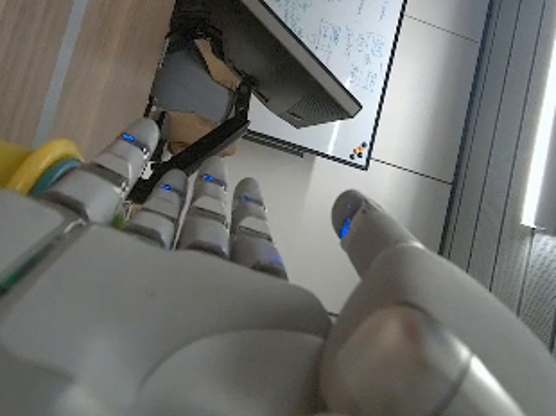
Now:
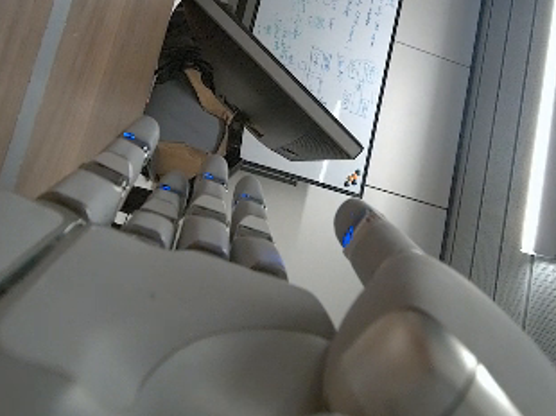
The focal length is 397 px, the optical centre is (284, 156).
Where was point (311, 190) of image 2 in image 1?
[317, 163]
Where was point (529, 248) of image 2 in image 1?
[531, 221]
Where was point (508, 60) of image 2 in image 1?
[518, 35]
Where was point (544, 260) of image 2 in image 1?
[544, 233]
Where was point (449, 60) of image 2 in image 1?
[459, 35]
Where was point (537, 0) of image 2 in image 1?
out of view
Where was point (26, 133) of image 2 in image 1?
[67, 56]
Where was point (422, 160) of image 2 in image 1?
[428, 135]
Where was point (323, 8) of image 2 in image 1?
out of view
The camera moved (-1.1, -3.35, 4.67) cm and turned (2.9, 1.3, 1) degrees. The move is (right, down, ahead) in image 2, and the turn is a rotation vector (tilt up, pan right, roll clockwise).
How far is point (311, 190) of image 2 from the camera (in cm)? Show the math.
Match in image 1: (317, 163)
Lens distortion: small
With the camera's turn undone = (317, 163) rotated by (-2.9, -1.3, -1) degrees = (308, 183)
Shift in y = 183 - 190 = -7 px, too small to triangulate
Depth by eye ≈ 223.0 cm
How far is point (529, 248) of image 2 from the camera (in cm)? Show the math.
Match in image 1: (531, 221)
Lens distortion: small, but non-square pixels can throw off triangulation
Depth by eye ≈ 168.4 cm
